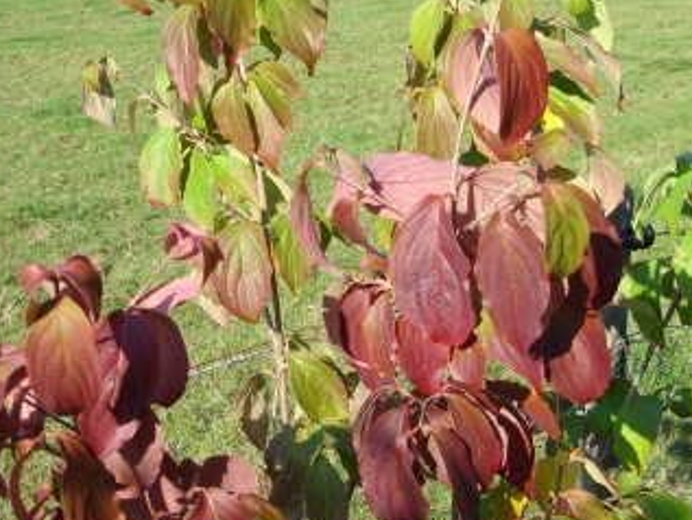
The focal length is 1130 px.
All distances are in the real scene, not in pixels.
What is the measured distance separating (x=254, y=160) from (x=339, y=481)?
0.36 metres

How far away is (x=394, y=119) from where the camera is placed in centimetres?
931

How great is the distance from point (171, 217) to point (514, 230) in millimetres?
5771

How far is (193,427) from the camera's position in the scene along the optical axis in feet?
12.7

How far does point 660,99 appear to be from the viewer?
9.92 metres

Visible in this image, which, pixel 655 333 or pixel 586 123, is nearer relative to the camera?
pixel 586 123

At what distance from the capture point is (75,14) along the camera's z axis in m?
18.8

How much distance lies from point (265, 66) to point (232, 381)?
307 centimetres

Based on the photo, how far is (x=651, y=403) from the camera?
1.51m

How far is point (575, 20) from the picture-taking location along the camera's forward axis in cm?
141

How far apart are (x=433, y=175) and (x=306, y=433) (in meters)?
0.37

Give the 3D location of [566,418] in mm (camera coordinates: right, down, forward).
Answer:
(315, 226, 1588)

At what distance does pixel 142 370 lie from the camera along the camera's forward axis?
0.85 meters

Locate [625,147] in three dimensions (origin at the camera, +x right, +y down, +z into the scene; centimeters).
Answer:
(202, -81, 808)

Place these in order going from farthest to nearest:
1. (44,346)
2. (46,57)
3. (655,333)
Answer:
(46,57) > (655,333) > (44,346)

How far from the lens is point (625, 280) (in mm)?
1688

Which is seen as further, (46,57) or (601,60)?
(46,57)

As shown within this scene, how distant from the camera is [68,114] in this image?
10.2 metres

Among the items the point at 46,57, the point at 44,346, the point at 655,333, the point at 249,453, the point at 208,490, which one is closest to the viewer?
the point at 44,346

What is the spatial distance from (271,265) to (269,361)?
8.08ft

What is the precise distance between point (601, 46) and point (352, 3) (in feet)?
59.9

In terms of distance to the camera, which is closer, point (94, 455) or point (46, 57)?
point (94, 455)

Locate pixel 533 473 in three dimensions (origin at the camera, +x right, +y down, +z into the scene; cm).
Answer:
(19, 22, 115)
